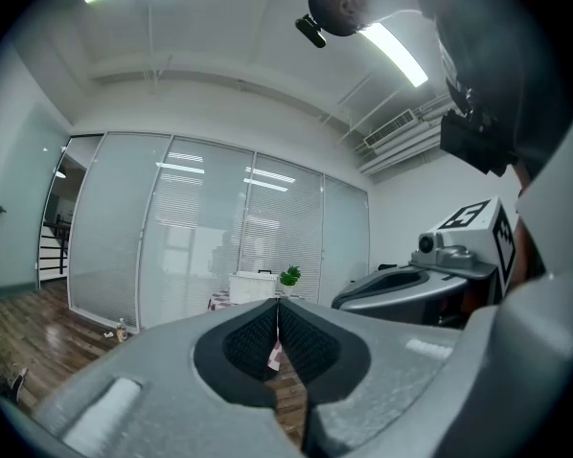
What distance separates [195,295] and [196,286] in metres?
0.099

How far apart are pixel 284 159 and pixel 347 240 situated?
158.0 cm

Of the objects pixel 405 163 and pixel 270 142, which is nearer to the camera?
pixel 270 142

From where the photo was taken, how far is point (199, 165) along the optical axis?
4.855 feet

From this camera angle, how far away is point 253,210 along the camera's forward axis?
169.1 centimetres

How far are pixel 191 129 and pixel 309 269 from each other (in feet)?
7.976

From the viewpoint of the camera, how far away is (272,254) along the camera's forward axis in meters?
1.715

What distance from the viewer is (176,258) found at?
4.197 feet

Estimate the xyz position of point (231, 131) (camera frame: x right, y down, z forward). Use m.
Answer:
(-0.731, -1.319, 1.654)

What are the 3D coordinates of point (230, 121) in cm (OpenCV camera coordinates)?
(-76.9, -151.6, 165.9)

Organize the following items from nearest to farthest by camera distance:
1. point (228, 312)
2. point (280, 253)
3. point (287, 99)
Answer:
point (228, 312)
point (280, 253)
point (287, 99)

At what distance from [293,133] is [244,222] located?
1.633 metres

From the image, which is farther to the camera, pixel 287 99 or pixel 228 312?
pixel 287 99

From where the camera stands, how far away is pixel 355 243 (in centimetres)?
231.9

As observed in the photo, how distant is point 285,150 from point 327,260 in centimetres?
170.4

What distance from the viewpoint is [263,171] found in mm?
1807

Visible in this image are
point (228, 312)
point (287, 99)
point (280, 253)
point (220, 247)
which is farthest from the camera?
point (287, 99)

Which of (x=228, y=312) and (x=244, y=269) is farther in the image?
(x=244, y=269)

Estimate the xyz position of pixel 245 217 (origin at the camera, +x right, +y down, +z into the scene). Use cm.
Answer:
(-47.4, -12.9, 163.6)

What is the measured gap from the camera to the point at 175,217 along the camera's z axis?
51.94 inches

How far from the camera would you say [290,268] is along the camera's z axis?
1.490 meters

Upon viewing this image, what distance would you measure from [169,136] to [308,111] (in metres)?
2.274

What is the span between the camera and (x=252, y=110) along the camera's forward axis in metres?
1.810
